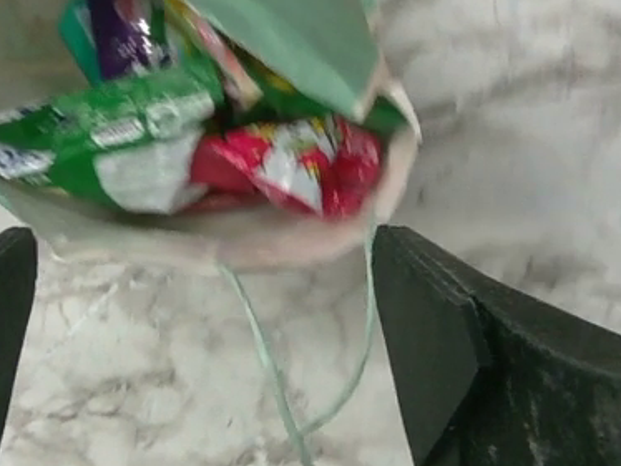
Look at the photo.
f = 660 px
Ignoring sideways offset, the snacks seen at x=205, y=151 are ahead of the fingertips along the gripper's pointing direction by 107 millimeters.
